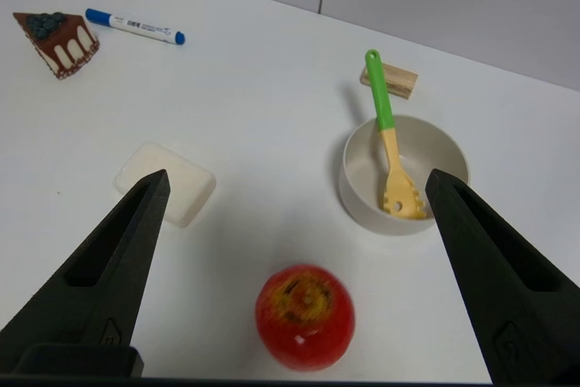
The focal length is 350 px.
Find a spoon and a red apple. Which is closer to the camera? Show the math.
Spoon: at (388, 145), depth ~ 34.8 cm
Red apple: at (304, 316), depth ~ 24.4 cm
Comparison: 24.4 < 34.8
Closer: red apple
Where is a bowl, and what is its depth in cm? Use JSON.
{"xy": [365, 204], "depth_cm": 30.5}
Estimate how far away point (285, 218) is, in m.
0.36
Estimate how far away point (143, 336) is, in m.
0.30
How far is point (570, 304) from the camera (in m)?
0.07
